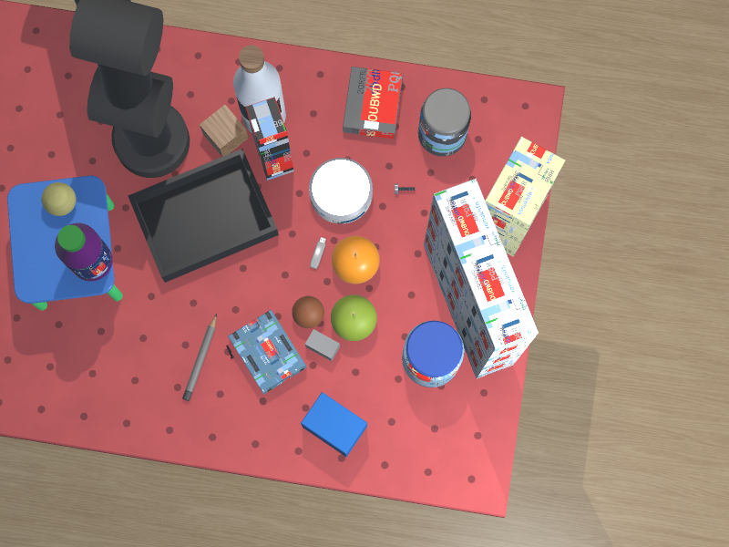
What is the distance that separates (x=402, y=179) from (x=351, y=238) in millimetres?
126

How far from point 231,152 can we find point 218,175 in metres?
0.044

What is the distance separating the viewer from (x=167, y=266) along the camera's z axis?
188.5 centimetres

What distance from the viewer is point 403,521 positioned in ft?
8.704

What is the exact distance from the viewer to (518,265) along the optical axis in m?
1.890

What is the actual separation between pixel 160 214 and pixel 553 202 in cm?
109.2

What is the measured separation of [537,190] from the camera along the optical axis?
67.62 inches

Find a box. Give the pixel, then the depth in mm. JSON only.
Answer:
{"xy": [333, 424], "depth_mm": 1782}

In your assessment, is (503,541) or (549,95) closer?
(549,95)

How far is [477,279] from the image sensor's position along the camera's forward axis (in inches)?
63.26

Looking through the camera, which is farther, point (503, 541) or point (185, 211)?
point (503, 541)

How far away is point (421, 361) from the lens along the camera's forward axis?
1764 millimetres

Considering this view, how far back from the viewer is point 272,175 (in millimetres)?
1897

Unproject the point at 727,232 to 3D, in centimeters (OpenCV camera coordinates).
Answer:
(71.4, -8.0, 276.5)

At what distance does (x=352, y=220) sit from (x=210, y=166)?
0.663 feet

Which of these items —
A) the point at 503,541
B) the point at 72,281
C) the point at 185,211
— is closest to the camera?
the point at 72,281

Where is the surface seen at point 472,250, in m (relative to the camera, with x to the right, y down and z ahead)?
(0.124, -0.027, 1.614)

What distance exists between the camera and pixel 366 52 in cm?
283.8
